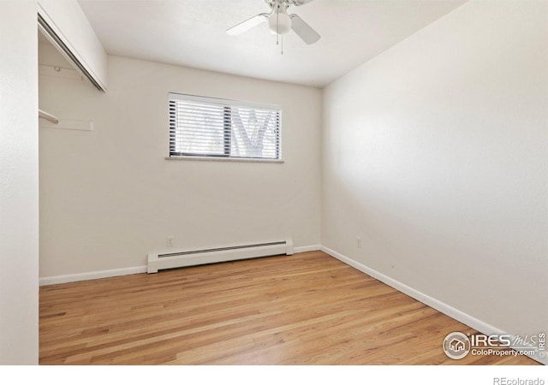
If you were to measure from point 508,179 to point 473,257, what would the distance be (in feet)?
1.99

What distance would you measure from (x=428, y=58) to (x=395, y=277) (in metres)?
2.05

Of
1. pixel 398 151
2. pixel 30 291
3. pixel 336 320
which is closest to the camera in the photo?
pixel 30 291

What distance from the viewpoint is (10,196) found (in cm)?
95

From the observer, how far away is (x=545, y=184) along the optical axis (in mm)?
1381

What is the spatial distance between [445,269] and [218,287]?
6.71ft

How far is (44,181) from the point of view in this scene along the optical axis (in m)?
2.35

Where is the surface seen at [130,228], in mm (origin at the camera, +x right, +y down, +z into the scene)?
(-1635, 405, 2678)

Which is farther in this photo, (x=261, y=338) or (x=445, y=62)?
(x=445, y=62)

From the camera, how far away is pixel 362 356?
1428 millimetres

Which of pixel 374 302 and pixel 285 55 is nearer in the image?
pixel 374 302

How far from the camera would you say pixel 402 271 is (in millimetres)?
2301

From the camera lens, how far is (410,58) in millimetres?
2197

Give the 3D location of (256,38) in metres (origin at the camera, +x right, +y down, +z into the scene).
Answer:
(-0.17, -1.45, 2.22)

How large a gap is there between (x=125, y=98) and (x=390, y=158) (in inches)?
116

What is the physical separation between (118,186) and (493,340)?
3.54 metres

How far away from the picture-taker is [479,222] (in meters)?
1.70

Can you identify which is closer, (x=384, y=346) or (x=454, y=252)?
(x=384, y=346)

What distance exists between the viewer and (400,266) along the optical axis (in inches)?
91.5

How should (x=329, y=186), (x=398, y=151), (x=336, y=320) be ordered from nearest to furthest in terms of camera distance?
1. (x=336, y=320)
2. (x=398, y=151)
3. (x=329, y=186)

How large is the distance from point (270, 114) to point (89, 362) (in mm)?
3046

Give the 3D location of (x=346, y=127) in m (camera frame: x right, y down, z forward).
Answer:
(0.94, -0.85, 3.05)

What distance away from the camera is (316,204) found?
11.8ft
